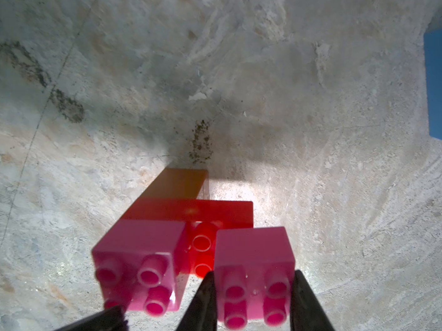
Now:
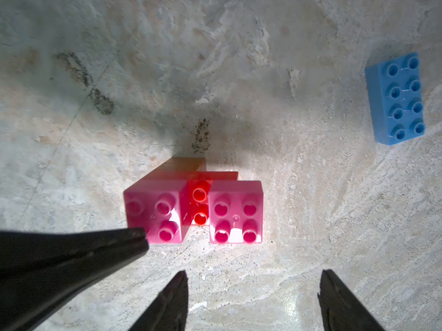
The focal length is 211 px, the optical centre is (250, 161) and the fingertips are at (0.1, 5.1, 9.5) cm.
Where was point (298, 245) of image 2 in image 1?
[325, 261]
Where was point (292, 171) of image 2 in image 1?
[319, 179]
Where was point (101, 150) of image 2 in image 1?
[78, 167]
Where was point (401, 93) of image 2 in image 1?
out of view
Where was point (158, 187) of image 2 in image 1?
[143, 241]
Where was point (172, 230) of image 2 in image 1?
[163, 303]
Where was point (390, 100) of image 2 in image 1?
out of view
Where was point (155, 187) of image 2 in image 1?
[138, 243]
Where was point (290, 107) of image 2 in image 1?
[316, 97]
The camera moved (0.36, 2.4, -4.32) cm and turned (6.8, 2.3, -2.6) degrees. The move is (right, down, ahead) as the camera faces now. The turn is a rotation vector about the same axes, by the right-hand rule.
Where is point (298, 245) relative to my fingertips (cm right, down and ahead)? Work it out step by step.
Same point in image 1: (325, 261)
Lens distortion: small
Corrected for the turn = (325, 261) rotated by (-6.8, -2.3, 2.6) degrees = (315, 295)
Shift in y = 295 - 245 = 50 px
Pixels from centre = 295 - 161 = 134 px
Depth = (focal length · move down - pixels from centre · move ahead) / shift = (211 · 2.4 - 134 · (-4.32)) / 50 = (506.4 - (-578.88)) / 50 = 1085.28 / 50 = 21.7 cm
Right of the camera ≈ 4.9 cm
Down from the camera ≈ 8.1 cm
From the fingertips = (right, down, depth) - fingertips = (4.9, 8.1, 21.7) - (0.1, 5.1, 9.5) = (4.8, 3.0, 12.2) cm
If I closed now, would that point be between the fingertips? no
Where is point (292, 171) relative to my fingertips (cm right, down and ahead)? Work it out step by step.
Same point in image 1: (319, 179)
Lens distortion: small
Corrected for the turn = (319, 179) rotated by (-6.8, -2.3, 2.6) degrees = (309, 207)
Shift in y = 207 - 171 = 36 px
Pixels from centre = 207 - 161 = 46 px
Depth = (focal length · move down - pixels from centre · move ahead) / shift = (211 · 2.4 - 46 · (-4.32)) / 36 = (506.4 - (-198.72)) / 36 = 705.12 / 36 = 19.6 cm
Right of the camera = (x - centre x) · depth / focal length = (292 - 250) · 19.6 / 211 = 3.9 cm
Down from the camera = (y - centre y) · depth / focal length = (171 - 161) · 19.6 / 211 = 0.9 cm
From the fingertips = (right, down, depth) - fingertips = (3.9, 0.9, 19.6) - (0.1, 5.1, 9.5) = (3.8, -4.2, 10.1) cm
If I closed now, would that point be between the fingertips? no
